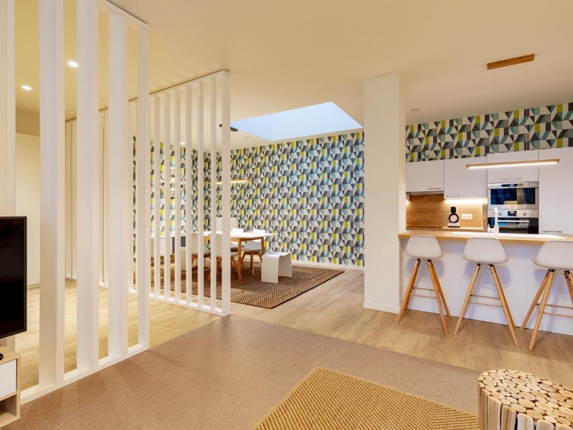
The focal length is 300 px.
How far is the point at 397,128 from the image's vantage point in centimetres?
352

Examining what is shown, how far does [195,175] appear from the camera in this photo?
26.7 ft

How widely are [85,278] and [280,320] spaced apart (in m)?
1.93

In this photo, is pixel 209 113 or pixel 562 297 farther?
pixel 209 113

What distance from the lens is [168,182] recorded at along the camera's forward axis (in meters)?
4.11

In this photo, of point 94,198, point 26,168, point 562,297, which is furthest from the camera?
point 26,168

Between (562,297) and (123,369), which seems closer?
(123,369)

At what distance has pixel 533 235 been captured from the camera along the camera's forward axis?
3.19 meters

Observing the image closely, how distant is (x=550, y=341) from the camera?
278cm

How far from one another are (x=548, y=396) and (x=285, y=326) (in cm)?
233

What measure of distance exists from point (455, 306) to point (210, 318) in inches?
112

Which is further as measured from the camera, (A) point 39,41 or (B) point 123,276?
(B) point 123,276

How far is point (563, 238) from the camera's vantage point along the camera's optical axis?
9.37 feet

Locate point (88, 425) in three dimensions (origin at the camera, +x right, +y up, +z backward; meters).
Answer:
(-1.12, -1.20, -1.78)

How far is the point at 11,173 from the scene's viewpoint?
2.02m

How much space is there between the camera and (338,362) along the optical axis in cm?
245

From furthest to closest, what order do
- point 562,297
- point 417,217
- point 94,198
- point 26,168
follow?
point 417,217 > point 26,168 > point 562,297 > point 94,198

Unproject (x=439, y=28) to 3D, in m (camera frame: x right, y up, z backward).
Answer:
(1.36, 1.66, -2.66)

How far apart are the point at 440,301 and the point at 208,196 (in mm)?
6773

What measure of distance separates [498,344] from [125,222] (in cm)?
349

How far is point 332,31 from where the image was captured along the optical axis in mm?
2763

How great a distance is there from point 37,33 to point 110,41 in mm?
982

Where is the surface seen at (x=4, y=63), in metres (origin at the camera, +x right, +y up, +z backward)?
(-1.75, 0.94, -1.96)
